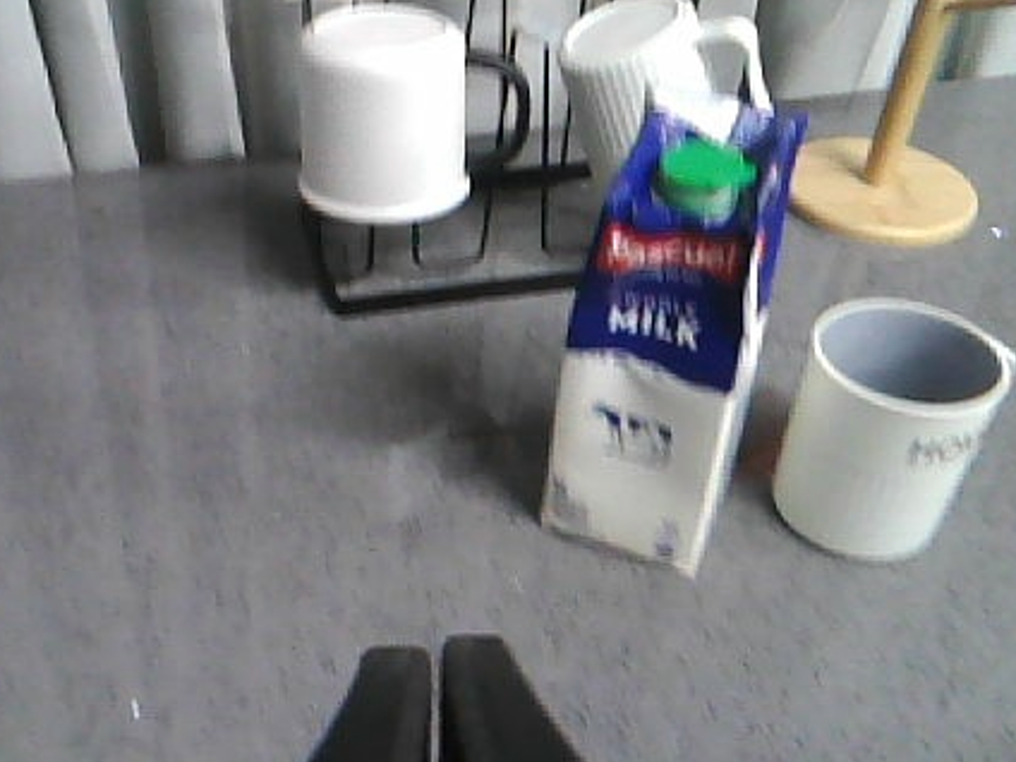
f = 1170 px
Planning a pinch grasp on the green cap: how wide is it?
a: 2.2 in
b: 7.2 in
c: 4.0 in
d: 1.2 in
d: 1.2 in
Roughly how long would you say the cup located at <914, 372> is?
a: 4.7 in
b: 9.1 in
a: 4.7 in
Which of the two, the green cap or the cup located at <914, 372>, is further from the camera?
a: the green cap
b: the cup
b: the cup
